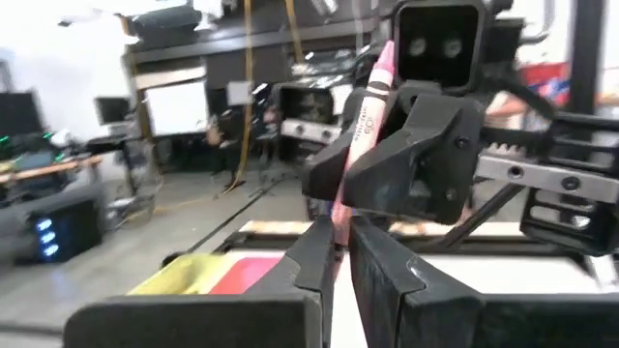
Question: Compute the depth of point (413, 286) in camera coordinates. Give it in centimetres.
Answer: Point (413, 286) sits about 6.0 centimetres away.

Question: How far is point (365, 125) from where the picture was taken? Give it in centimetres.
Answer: Maybe 13.2 centimetres.

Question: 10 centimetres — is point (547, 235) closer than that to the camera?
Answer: no

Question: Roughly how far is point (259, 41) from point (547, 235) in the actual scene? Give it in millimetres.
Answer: Roughly 5065 millimetres in a straight line.

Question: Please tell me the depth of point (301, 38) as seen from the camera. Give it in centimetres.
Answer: About 460.9 centimetres.

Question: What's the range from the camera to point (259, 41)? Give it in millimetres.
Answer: About 4692 millimetres.

